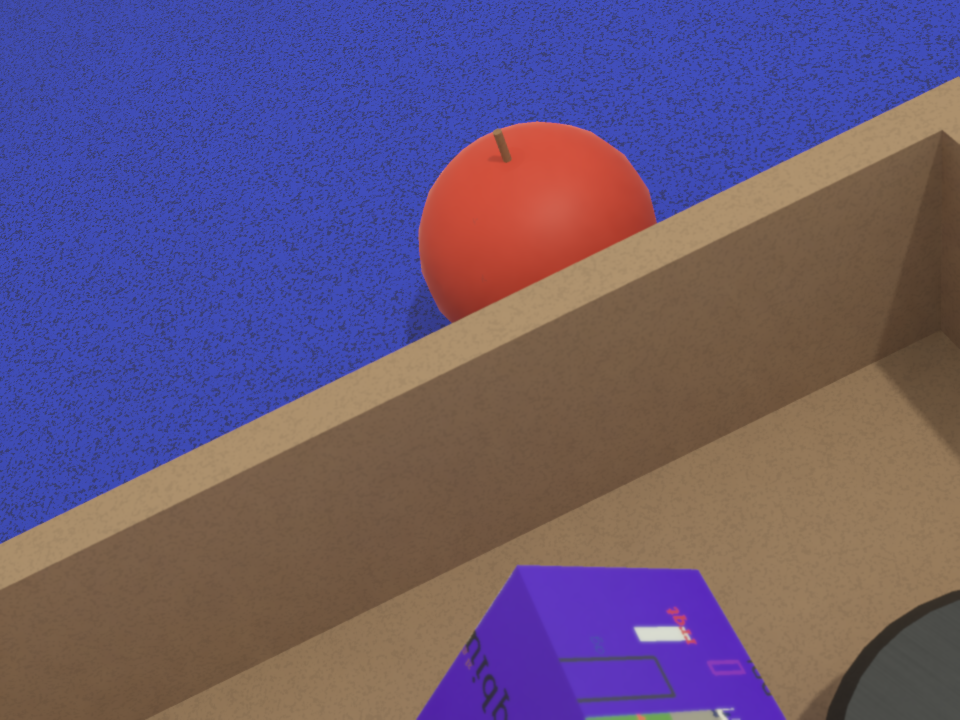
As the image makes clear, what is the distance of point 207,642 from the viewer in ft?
0.964

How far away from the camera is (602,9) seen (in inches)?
18.09

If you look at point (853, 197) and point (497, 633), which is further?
point (853, 197)

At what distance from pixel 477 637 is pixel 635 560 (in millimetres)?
102

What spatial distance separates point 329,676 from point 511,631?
12.3 cm

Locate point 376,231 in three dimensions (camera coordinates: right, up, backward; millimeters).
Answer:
(-38, 47, -414)

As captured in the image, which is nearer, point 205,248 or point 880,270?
point 880,270

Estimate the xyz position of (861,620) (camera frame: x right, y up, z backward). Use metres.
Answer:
(0.090, -0.062, -0.265)

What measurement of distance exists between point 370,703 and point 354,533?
0.149ft

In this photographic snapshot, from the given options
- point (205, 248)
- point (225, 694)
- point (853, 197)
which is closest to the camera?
point (853, 197)

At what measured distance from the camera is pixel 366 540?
28.7cm

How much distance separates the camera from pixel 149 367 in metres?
0.404

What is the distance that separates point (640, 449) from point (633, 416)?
1.4 centimetres

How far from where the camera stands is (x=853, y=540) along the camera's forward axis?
0.279m

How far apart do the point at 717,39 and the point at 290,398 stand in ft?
0.689

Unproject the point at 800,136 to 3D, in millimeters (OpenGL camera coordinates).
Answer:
(108, 75, -378)

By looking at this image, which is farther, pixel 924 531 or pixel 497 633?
pixel 924 531

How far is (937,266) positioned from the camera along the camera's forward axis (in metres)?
0.290

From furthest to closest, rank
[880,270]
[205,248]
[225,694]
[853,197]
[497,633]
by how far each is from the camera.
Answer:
[205,248] → [225,694] → [880,270] → [853,197] → [497,633]

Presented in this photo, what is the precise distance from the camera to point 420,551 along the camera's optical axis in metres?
0.298

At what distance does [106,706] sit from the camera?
29.8cm

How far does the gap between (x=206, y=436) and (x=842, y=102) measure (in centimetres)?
24.3

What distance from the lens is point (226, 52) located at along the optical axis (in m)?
0.529
